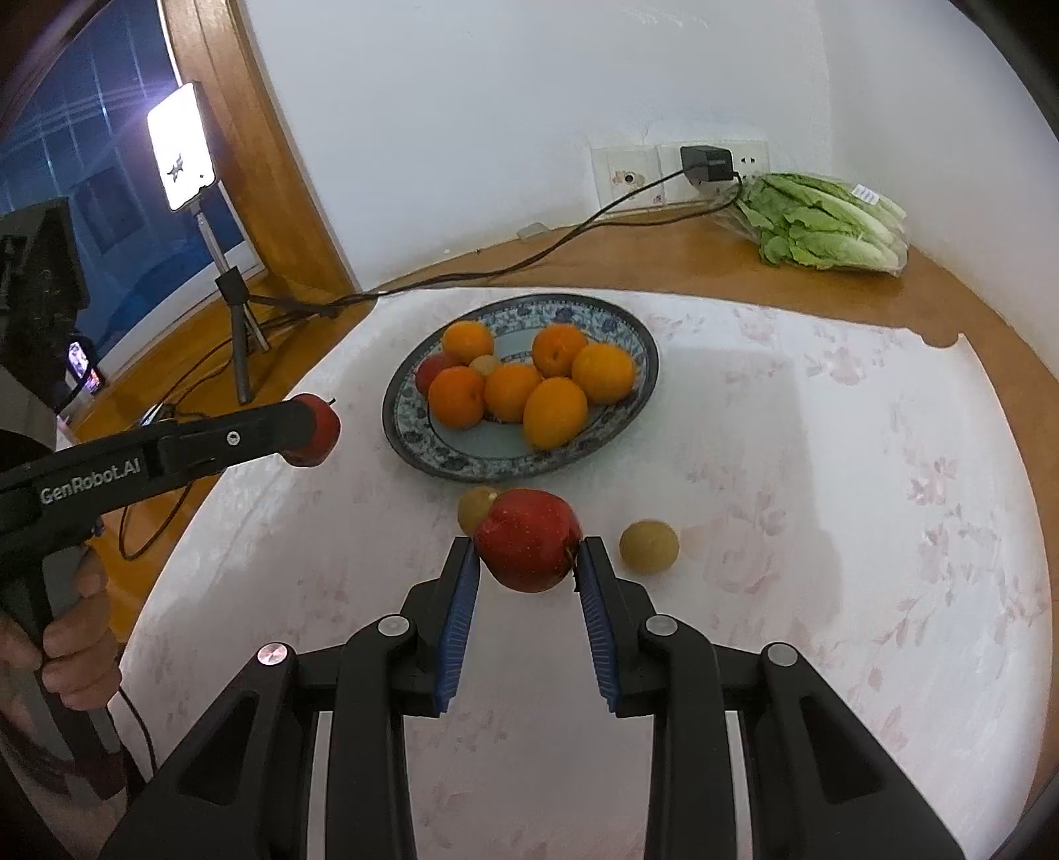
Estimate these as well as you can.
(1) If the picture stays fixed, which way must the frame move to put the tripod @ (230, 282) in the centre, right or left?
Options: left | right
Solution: left
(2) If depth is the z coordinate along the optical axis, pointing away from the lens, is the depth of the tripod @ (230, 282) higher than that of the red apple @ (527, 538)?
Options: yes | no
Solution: yes
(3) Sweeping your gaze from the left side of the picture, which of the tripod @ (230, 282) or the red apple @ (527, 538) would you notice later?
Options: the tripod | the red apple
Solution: the red apple
